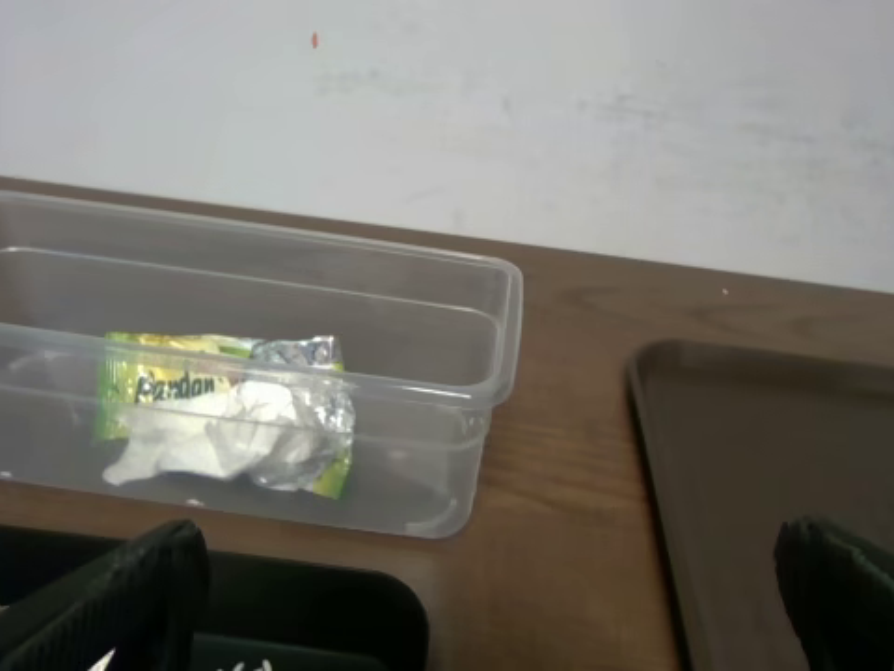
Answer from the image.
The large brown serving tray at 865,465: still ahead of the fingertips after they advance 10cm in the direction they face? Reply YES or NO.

YES

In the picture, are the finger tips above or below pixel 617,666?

above

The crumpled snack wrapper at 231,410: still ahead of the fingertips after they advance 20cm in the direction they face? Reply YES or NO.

NO

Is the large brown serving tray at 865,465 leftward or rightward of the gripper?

right

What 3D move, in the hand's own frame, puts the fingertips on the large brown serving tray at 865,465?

23.3cm right, 16.8cm down, 23.5cm forward

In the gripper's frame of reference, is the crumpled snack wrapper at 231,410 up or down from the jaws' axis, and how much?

6.6cm down

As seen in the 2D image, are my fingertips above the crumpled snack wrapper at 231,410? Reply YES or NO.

NO

